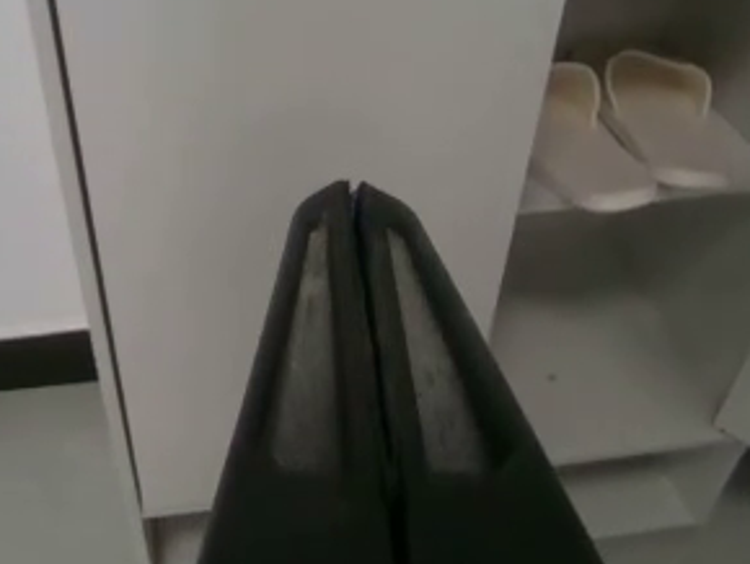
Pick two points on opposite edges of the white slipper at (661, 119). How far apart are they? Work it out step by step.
True span: about 11.0 cm
Endpoints: (610, 108), (739, 137)
Span in pixels = sqrt((739 - 610)^2 + (137 - 108)^2) = 132 px
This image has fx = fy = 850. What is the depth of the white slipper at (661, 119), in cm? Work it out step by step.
Distance from the camera = focal length * true span / span in pixels = 850 * 11.0 / 132 = 70.8 cm
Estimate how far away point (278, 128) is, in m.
0.477
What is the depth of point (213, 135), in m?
0.473
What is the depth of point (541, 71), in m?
0.483
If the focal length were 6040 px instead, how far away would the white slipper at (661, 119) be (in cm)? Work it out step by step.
Distance from the camera = focal length * true span / span in pixels = 6040 * 11.0 / 132 = 503.3 cm
